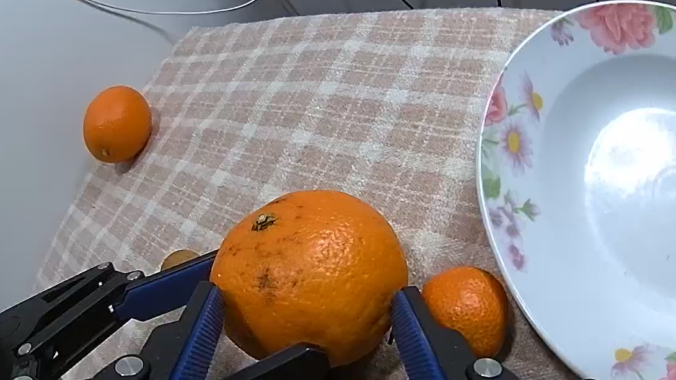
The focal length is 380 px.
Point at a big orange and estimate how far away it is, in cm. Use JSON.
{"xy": [311, 273], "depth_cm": 10.9}
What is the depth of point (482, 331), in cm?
10.2
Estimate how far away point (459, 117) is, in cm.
17.8
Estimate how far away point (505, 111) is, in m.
0.13
